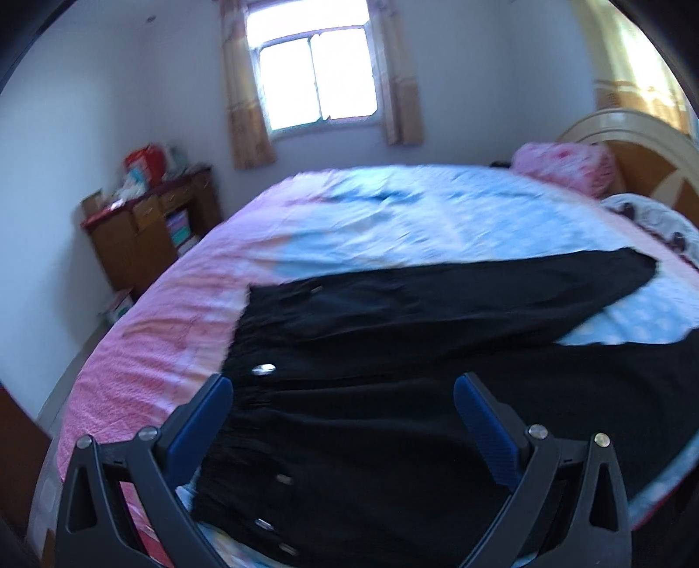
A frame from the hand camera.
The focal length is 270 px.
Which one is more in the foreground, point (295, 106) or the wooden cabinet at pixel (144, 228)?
The wooden cabinet at pixel (144, 228)
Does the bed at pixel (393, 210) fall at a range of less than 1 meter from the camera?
Yes
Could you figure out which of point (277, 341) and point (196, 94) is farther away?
Point (196, 94)
